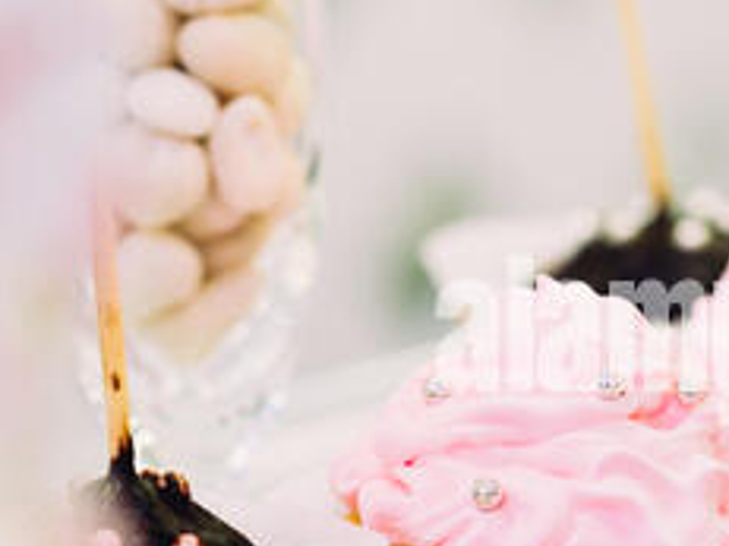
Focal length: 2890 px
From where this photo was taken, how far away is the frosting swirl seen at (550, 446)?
41.5 centimeters
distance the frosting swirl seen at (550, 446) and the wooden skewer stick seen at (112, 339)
7.3 centimeters
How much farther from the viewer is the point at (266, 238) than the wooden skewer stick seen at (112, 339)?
12.1 centimeters
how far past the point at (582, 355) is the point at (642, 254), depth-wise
16.8 centimeters
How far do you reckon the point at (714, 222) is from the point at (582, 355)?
18.6 centimeters
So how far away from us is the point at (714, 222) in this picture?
60.4 centimeters
